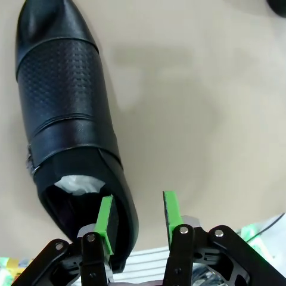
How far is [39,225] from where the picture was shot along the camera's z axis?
0.26 meters

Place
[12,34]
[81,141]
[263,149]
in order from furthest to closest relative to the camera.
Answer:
[263,149] > [12,34] > [81,141]

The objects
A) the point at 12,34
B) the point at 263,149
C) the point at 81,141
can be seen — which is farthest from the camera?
the point at 263,149

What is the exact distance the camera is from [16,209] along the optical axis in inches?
9.64

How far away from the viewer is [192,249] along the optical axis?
0.284 ft

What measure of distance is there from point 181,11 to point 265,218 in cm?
31.8

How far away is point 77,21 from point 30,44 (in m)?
0.05

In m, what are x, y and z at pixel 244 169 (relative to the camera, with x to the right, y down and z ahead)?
(0.132, 0.034, 0.259)

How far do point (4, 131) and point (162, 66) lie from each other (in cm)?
19.1

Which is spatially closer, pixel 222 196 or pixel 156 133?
pixel 156 133

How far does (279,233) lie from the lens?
1.388 feet

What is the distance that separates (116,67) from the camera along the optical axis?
0.682ft

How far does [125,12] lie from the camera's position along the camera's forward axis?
191mm

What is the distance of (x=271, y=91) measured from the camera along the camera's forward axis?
231 mm

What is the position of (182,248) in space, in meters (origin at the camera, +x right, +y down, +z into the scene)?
(0.018, 0.047, 0.088)

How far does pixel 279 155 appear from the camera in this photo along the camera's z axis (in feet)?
0.85

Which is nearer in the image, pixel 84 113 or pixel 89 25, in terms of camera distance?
pixel 84 113

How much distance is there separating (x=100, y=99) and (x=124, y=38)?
0.08 meters

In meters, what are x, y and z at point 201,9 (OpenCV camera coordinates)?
(0.064, -0.144, 0.196)

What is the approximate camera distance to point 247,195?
273 mm

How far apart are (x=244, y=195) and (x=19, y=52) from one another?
0.32m

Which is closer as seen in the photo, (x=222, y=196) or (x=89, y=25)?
(x=89, y=25)

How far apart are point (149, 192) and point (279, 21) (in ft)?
0.90
